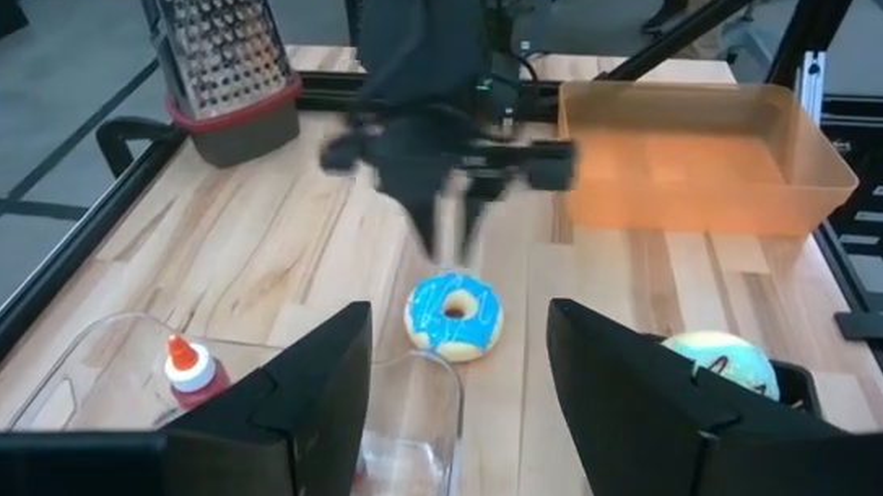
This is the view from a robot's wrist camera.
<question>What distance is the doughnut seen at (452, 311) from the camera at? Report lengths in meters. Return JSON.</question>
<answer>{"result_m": 0.461}</answer>
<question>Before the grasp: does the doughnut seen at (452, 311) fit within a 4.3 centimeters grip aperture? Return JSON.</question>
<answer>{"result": false}</answer>
